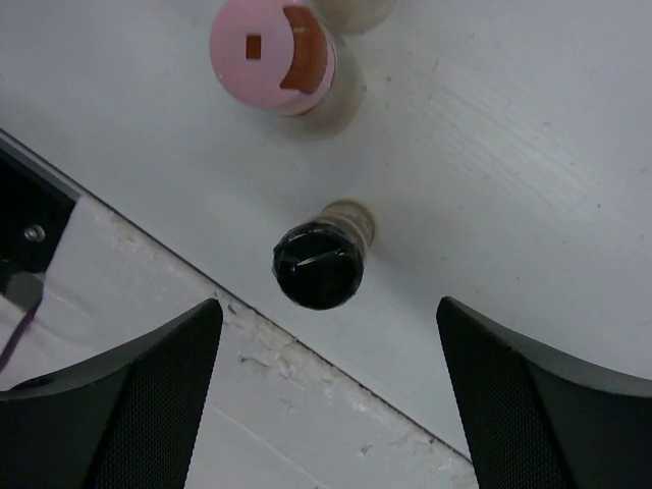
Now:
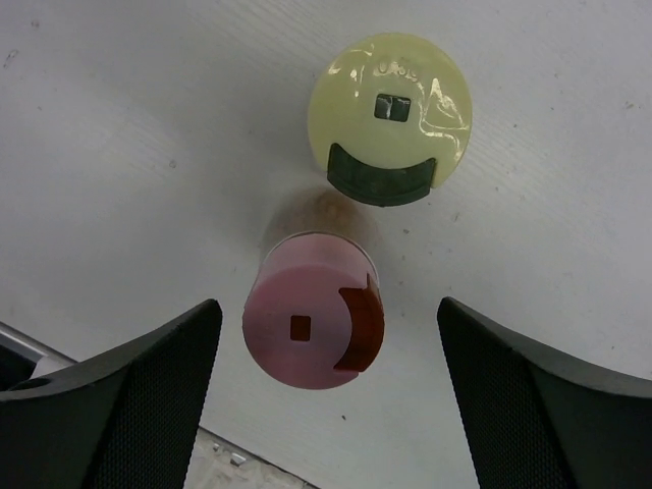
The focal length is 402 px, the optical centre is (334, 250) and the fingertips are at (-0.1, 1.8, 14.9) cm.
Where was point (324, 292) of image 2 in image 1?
[272, 12]
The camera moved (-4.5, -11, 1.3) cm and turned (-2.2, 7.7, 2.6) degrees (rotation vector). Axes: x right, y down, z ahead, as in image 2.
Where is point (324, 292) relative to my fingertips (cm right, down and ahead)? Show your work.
In image 1: (272, 12)
Lens distortion: small
With the camera's turn undone = (272, 12) rotated by (2.2, -7.7, -2.6) degrees = (201, -13)
Disparity in y = -13 − 292 = -305 px
Pixels from centre = -13 − 250 = -263 px
Depth = (focal length × move down − pixels from centre × move ahead) / disparity = (402 × (-11) − (-263) × 1.3) / (-305) = (-4422 − (-341.9)) / (-305) = -4080.1 / (-305) = 13.4 cm
Right of the camera = (x − centre x) × depth / focal length = (324 − 334) × 13.4 / 402 = -0.3 cm
Down from the camera = (y − centre y) × depth / focal length = (292 − 250) × 13.4 / 402 = 1.4 cm
Offset = (right, down, depth) − fingertips = (-0.3, 1.4, 13.4) − (-0.1, 1.8, 14.9) = (-0.2, -0.4, -1.5) cm
Would closing now pinch that exact spot? maybe
